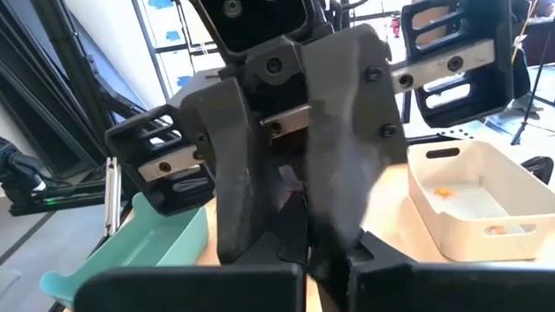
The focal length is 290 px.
A straight line from the surface at (111, 34) to the surface at (250, 182) would be 370.1cm long.
The surface at (477, 51) has a depth from the camera of 11.4cm.
From the viewpoint of this photo, the surface at (150, 29) is 321.8cm away.
Of the surface at (214, 240) and the surface at (452, 245), the one in front from the camera's view is the surface at (452, 245).
Looking through the camera, the surface at (111, 34) is about 307.2cm away.
